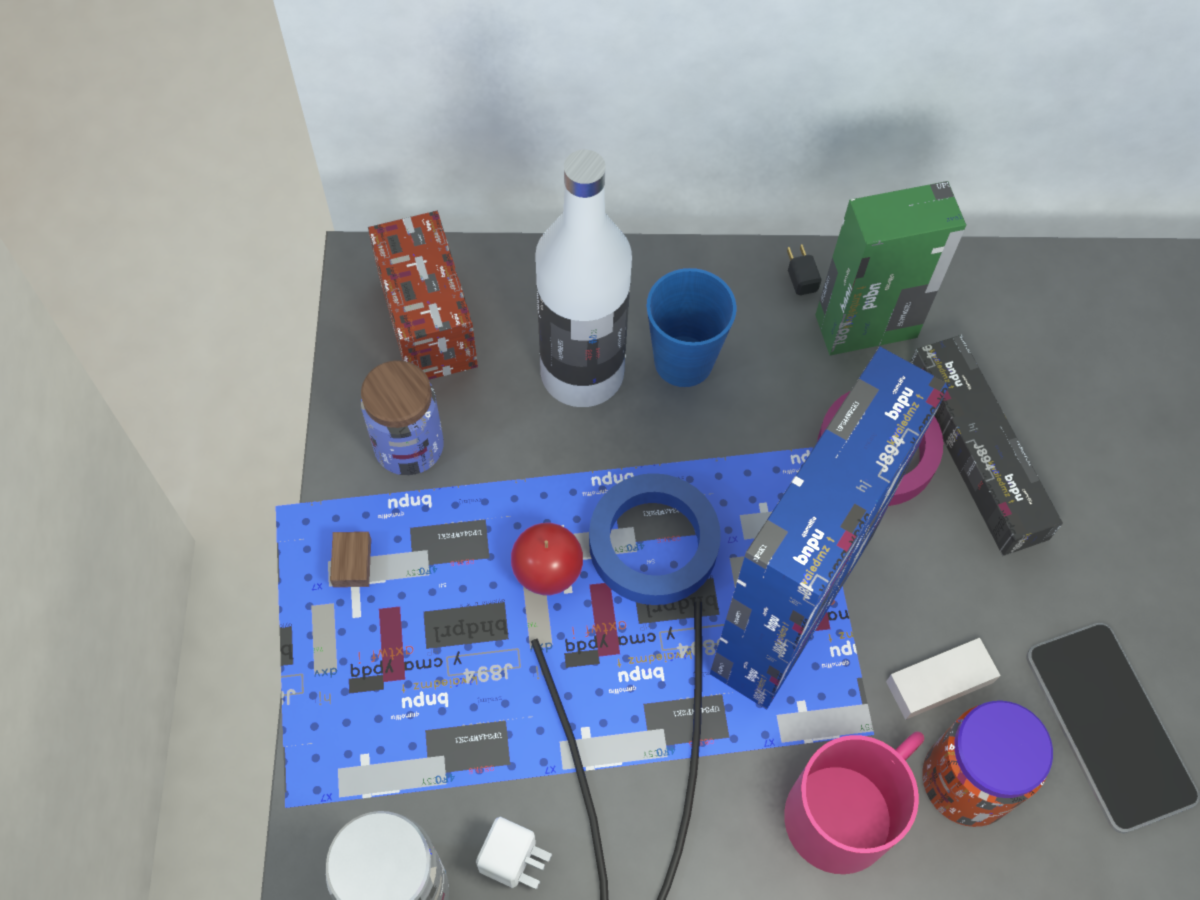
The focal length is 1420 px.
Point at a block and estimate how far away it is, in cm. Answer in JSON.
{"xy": [350, 559], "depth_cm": 118.1}
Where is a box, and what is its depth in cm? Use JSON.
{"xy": [424, 294], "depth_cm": 122.3}
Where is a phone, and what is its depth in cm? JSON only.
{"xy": [1112, 728], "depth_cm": 114.1}
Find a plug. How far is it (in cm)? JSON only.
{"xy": [804, 273], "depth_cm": 130.6}
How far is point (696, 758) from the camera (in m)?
1.127
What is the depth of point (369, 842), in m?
0.966
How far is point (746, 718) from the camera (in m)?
1.148
